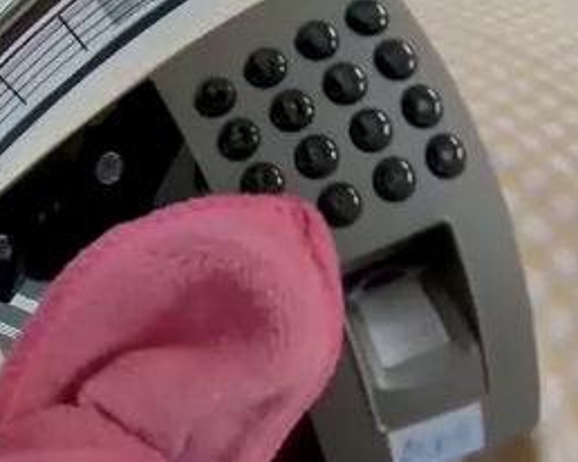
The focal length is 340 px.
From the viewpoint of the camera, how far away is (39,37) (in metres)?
4.929

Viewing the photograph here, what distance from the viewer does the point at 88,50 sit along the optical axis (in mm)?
5650

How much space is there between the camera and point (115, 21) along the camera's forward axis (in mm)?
5703

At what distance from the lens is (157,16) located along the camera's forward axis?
2.562 feet

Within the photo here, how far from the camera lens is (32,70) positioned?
202.74 inches

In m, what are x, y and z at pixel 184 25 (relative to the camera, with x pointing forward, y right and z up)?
(0.609, -0.162, 0.398)

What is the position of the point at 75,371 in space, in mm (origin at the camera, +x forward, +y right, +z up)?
(57, -43, -29)

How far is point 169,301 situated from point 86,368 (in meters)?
0.024

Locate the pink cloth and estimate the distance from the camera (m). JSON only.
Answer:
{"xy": [164, 337], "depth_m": 0.068}

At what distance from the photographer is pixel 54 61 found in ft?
17.528

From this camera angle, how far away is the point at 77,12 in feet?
17.025

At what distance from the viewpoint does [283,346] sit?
0.074 metres
